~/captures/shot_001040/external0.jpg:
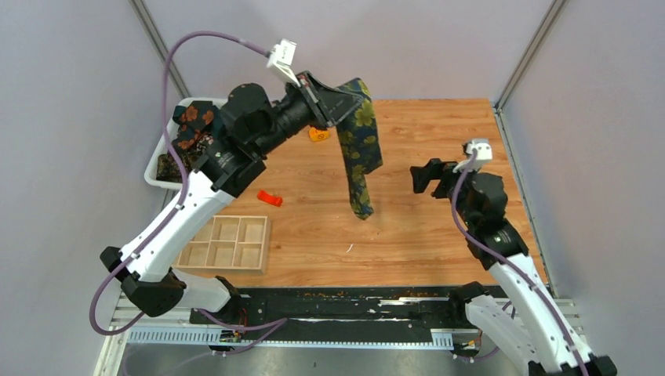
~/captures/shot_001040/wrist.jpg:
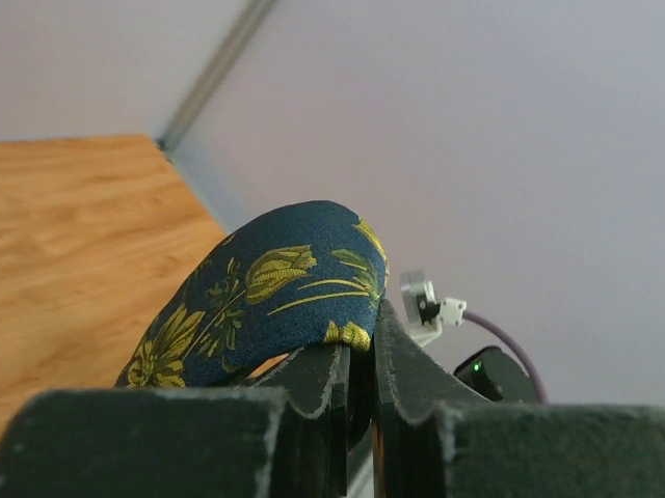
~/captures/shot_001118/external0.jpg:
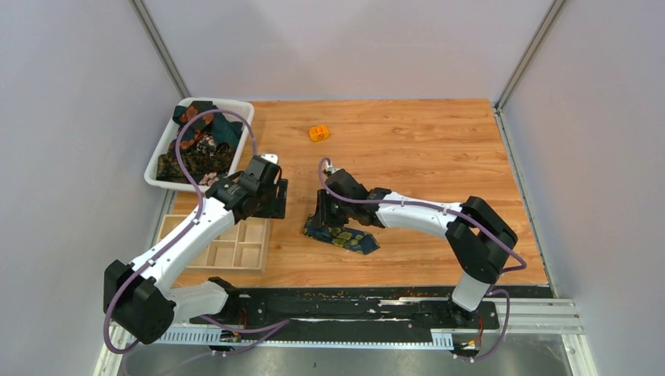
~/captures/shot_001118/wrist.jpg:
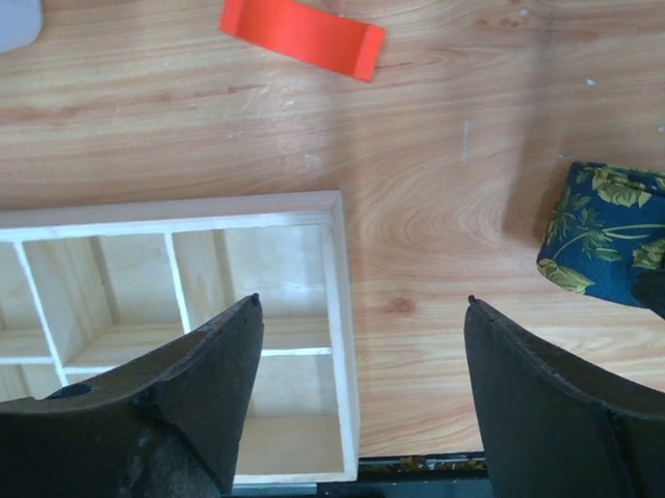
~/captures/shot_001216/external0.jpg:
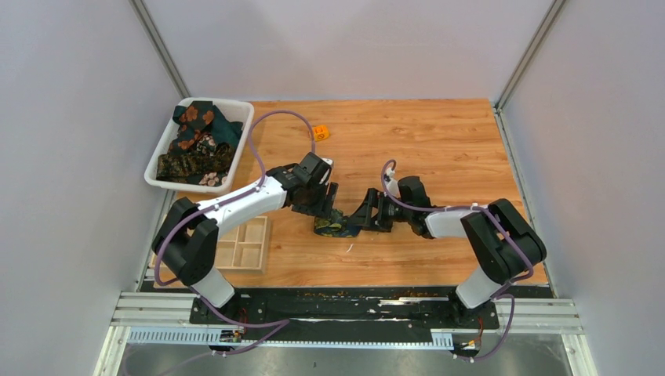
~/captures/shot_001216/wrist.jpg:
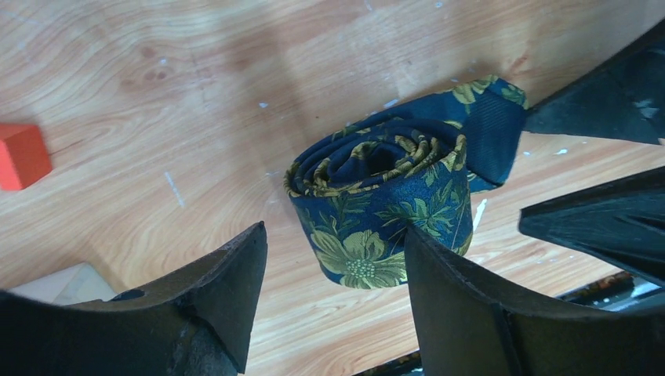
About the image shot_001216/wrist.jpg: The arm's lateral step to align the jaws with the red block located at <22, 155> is 14.6 centimeters to the left.
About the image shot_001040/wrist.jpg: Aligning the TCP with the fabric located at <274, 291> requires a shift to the left.
